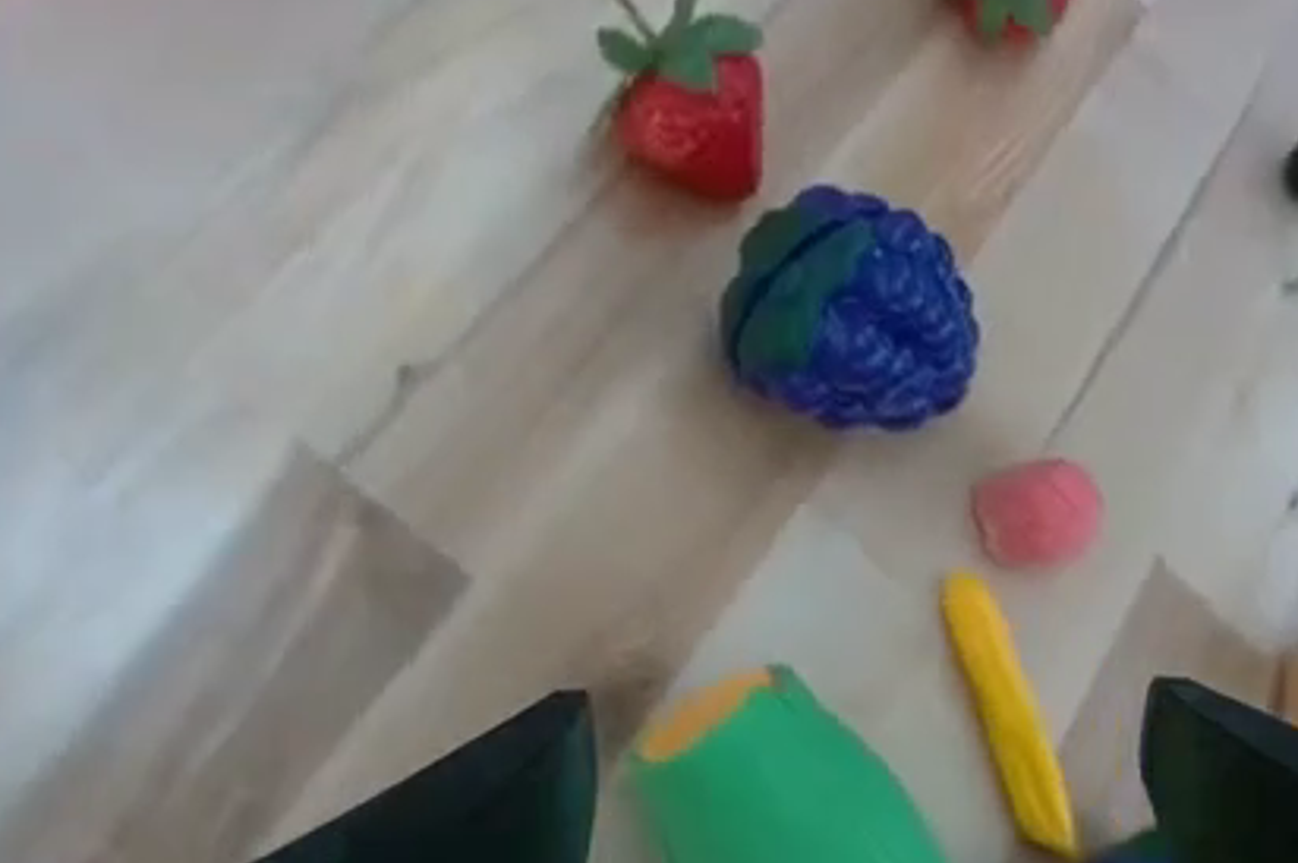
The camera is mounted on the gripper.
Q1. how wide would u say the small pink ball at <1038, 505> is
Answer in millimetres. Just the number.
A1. 29

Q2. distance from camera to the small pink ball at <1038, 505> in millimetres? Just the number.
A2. 234

